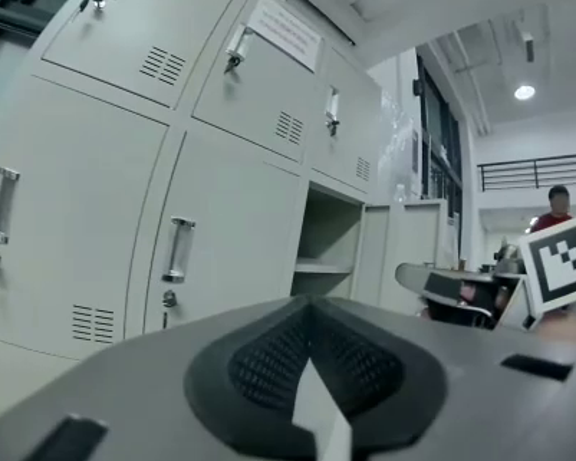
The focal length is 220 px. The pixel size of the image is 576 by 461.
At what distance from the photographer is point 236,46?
1.179 feet

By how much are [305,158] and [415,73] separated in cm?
268.0

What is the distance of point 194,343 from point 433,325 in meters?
0.088

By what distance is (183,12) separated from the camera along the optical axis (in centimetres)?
28.2

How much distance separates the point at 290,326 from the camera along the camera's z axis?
0.324 feet

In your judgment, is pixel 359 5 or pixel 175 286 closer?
pixel 175 286

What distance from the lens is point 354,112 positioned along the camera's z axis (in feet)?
1.950

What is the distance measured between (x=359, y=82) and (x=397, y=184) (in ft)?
1.574

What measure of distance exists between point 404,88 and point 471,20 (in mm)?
1097

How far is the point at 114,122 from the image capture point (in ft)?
0.886

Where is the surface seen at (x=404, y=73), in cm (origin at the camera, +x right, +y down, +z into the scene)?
(124.4, -164.9, 175.2)

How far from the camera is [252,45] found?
37.9 cm

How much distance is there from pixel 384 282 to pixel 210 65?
0.660 m

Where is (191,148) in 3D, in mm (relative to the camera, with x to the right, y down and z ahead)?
(-171, -138, 349)

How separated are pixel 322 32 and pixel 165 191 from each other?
0.638 meters

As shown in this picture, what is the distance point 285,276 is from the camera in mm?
489

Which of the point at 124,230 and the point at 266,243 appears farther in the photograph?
the point at 266,243

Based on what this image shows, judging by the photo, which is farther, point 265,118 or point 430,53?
point 430,53

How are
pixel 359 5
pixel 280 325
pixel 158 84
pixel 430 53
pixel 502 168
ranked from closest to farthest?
pixel 280 325
pixel 158 84
pixel 359 5
pixel 430 53
pixel 502 168

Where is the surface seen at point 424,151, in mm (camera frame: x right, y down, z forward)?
(2013, -1114, 2695)

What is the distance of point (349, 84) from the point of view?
0.575 m

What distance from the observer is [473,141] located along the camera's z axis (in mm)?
4444

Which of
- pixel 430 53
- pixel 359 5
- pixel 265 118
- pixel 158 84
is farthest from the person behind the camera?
pixel 430 53
